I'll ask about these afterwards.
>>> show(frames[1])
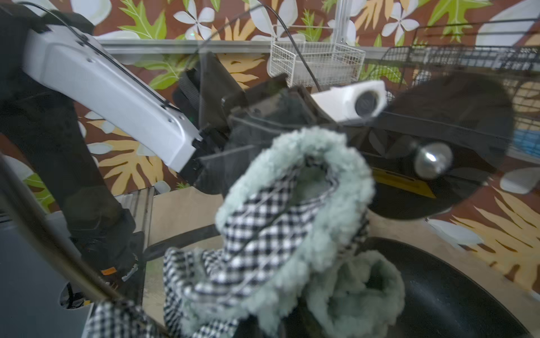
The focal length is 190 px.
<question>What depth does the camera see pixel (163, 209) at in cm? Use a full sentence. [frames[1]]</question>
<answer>Measured from the camera, pixel (163, 209) is 58.6cm away.</answer>
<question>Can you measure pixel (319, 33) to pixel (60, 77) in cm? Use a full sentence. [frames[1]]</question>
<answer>Pixel (60, 77) lies at a distance from pixel (319, 33) of about 72.3cm.</answer>
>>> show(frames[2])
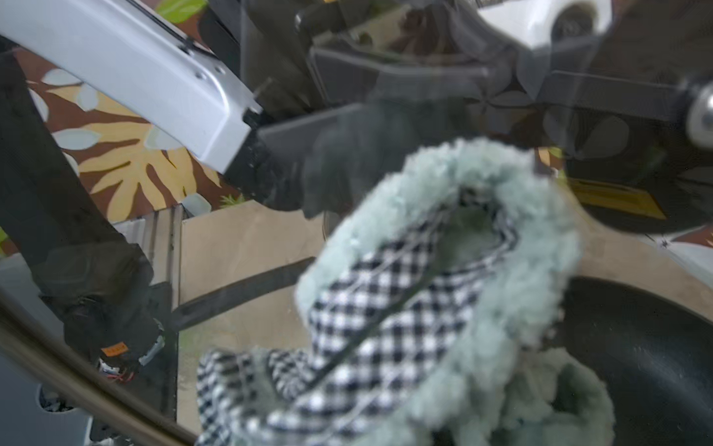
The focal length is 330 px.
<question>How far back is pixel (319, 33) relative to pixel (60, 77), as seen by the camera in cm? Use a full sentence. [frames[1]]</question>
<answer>The distance from the camera to pixel (319, 33) exceeds that to pixel (60, 77) by 48.0cm.</answer>
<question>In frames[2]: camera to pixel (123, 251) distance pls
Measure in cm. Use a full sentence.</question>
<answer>Pixel (123, 251) appears at a camera distance of 38.1cm.</answer>
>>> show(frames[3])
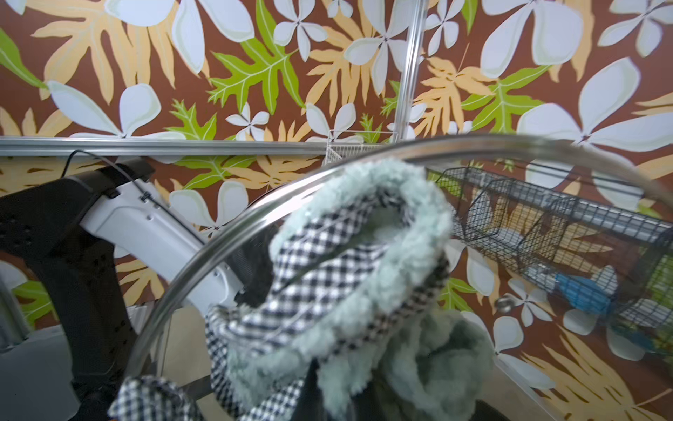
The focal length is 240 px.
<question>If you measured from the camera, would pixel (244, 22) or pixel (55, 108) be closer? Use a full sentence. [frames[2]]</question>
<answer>When pixel (244, 22) and pixel (55, 108) are compared by distance to the camera, the closer is pixel (244, 22).</answer>
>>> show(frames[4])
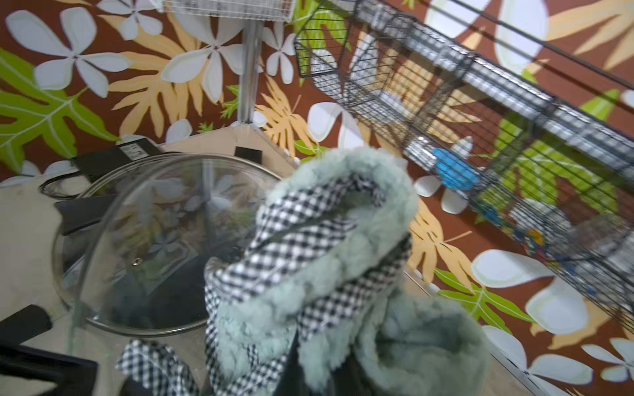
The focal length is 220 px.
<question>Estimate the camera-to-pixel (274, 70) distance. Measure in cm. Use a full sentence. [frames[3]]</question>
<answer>From the lens, pixel (274, 70) is about 59.2cm away.</answer>
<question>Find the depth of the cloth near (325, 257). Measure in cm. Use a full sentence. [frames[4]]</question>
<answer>Seen from the camera, the cloth near (325, 257) lies at a depth of 6.5cm.</answer>
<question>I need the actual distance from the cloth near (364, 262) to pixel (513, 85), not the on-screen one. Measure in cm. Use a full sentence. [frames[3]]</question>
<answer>In the real scene, the cloth near (364, 262) and pixel (513, 85) are separated by 64.6cm, point to point.</answer>
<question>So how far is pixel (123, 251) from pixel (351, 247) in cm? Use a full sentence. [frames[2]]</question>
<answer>The straight-line distance between pixel (123, 251) and pixel (351, 247) is 40.2cm.</answer>
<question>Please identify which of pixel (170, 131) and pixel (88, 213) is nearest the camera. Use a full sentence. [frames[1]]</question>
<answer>Comparing pixel (170, 131) and pixel (88, 213), the smaller distance from the camera belongs to pixel (170, 131).</answer>
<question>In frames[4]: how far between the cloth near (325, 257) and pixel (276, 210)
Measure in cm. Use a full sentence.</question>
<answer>A straight line from the cloth near (325, 257) to pixel (276, 210) would be 2.0cm long.</answer>
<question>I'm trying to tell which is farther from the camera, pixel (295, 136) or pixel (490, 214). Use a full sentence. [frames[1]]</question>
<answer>Depth comparison of pixel (295, 136) and pixel (490, 214): the farther is pixel (490, 214).</answer>
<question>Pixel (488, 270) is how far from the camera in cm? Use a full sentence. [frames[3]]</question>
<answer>Along the camera's viewing axis, pixel (488, 270) is 61.4cm out.</answer>
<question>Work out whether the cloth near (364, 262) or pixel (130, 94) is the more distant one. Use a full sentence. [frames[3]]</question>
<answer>Of the pair the cloth near (364, 262) and pixel (130, 94), the one farther out is pixel (130, 94).</answer>
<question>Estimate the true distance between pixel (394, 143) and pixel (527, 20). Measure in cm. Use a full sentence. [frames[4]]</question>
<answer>A string stretched from pixel (394, 143) to pixel (527, 20) would measure 24.8cm.</answer>
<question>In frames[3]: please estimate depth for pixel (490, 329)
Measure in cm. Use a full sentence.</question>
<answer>Pixel (490, 329) has a depth from the camera of 62.3cm.</answer>
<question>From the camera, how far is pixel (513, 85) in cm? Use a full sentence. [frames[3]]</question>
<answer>The distance between the lens and pixel (513, 85) is 51.4cm.</answer>
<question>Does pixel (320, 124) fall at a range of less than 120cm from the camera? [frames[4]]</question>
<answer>Yep.</answer>
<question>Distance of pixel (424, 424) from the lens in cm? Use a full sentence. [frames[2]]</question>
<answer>The depth of pixel (424, 424) is 5.9cm.</answer>
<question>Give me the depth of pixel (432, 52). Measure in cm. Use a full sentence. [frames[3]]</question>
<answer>Seen from the camera, pixel (432, 52) lies at a depth of 69.2cm.</answer>
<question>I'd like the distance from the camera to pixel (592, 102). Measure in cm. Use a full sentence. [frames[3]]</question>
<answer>The depth of pixel (592, 102) is 41.0cm.</answer>
